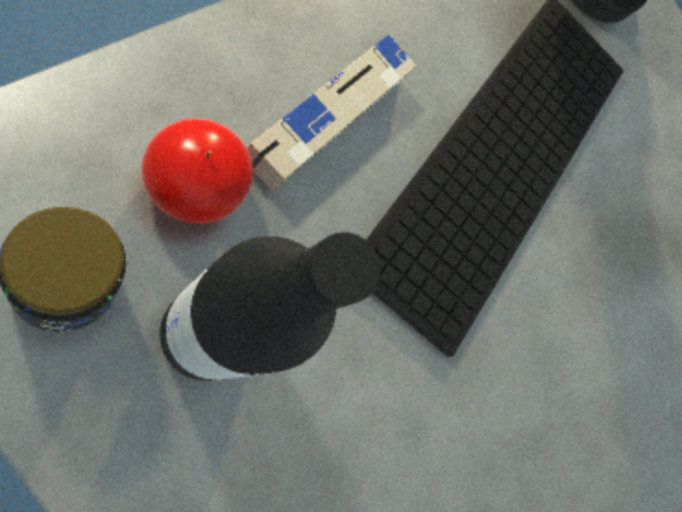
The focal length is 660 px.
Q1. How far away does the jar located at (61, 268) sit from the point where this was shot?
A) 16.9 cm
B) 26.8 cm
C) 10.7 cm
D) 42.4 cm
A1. D) 42.4 cm

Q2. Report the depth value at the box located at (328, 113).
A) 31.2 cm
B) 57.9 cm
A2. B) 57.9 cm

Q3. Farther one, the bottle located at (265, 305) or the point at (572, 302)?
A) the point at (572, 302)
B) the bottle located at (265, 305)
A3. A) the point at (572, 302)

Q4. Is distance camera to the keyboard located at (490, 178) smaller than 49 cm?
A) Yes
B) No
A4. B) No

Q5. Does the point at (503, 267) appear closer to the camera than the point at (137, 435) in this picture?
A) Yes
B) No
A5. B) No

